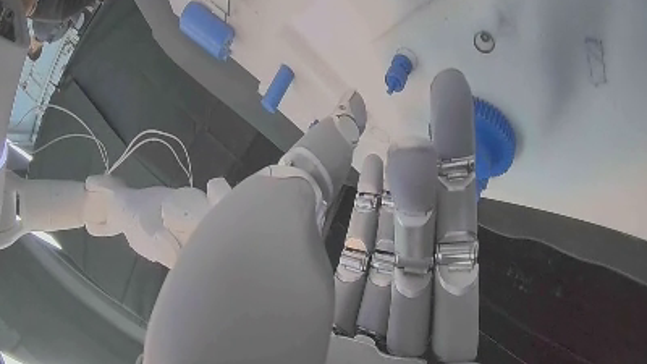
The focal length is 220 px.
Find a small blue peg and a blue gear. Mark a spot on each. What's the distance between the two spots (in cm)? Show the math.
Small blue peg: pixel (398, 68), depth ≈ 11.1 cm
Blue gear: pixel (492, 141), depth ≈ 9.8 cm
Difference across the image ≈ 6.4 cm
Depth difference = 11.1 - 9.8 = 1.3 cm
Straight-line distance = √(difference across the image² + depth difference²) = √(6.4² + 1.3²) = 6.5 cm
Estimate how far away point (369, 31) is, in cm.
11.4
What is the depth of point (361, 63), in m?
0.14
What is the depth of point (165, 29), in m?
0.36
